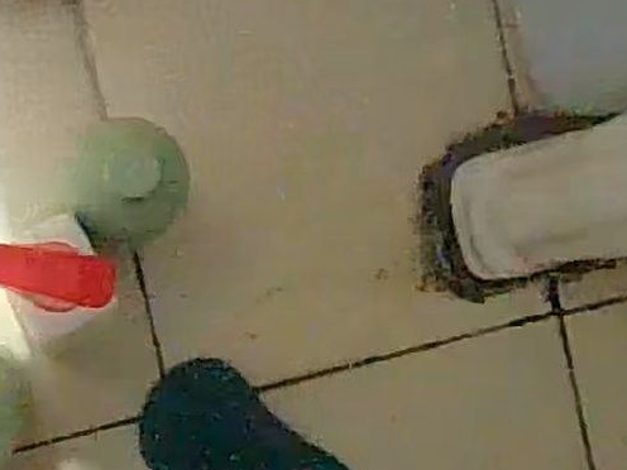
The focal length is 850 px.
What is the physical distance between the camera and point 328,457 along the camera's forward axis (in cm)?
58.9

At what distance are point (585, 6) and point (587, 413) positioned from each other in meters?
0.295

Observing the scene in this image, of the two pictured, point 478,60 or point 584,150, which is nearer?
point 584,150

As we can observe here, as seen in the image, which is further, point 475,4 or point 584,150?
point 475,4

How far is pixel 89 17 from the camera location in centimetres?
56.6

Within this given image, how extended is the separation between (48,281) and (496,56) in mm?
441

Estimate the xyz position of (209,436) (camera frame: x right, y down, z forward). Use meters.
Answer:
(-0.072, 0.138, 0.566)

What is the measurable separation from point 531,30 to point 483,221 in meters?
0.147

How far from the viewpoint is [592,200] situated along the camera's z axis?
0.551 metres

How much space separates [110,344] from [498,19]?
371 mm

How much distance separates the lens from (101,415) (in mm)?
549

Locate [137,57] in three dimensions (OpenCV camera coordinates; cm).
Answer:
(-12.4, -12.3, 58.9)

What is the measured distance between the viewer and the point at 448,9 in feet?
2.167

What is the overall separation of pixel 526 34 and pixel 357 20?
120 millimetres

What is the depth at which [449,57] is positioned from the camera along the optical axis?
2.194ft

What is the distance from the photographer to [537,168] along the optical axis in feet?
1.849

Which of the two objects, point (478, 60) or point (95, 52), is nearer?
point (95, 52)

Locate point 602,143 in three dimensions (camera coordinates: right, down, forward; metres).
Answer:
(0.169, -0.053, 0.541)

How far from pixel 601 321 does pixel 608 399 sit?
0.060 m

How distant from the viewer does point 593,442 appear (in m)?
0.669

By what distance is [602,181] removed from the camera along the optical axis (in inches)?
21.51
